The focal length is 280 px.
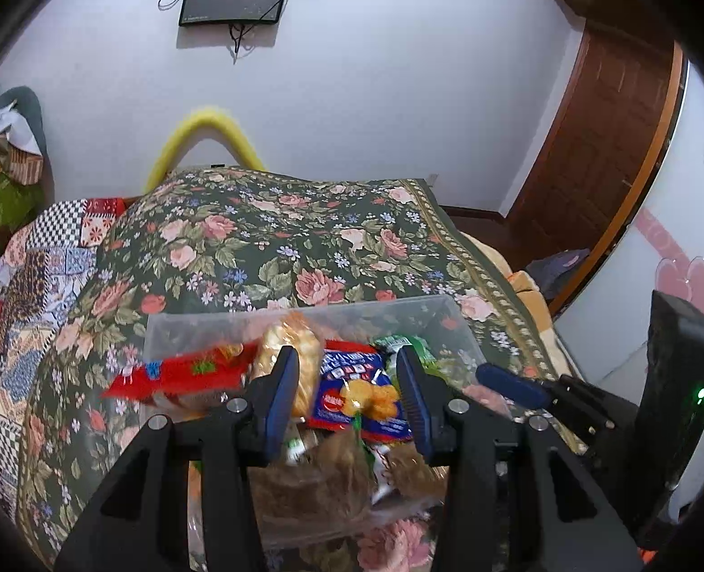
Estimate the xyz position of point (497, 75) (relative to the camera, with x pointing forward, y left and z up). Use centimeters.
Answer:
(111.3, -86.4, 123.6)

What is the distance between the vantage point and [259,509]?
10.3 centimetres

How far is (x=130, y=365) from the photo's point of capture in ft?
0.61

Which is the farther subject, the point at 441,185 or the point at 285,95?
the point at 441,185

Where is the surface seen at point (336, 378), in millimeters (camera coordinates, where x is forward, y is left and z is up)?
(184, 10, -64)

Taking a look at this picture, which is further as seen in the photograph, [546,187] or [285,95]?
[546,187]

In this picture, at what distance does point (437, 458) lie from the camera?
2.56 inches

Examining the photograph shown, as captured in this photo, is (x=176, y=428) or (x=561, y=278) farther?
(x=561, y=278)

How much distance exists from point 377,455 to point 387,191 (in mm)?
468

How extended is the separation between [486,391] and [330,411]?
126 mm

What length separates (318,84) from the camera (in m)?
0.98

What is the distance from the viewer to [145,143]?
84.5 cm

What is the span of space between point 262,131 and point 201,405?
1.25 meters

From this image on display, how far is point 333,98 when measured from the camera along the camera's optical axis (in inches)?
41.36

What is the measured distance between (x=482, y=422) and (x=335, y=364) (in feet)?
0.45

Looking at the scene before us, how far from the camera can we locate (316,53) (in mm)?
859

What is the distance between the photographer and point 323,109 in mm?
1080

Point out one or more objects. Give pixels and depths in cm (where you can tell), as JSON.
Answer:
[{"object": "clear plastic box", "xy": [294, 316]}, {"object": "floral bedspread", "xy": [268, 243], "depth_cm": 32.4}, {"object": "blue snack packet", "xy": [358, 392], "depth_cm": 17.3}, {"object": "red snack packet", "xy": [187, 374], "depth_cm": 11.2}, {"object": "golden pastry pack", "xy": [308, 359]}]
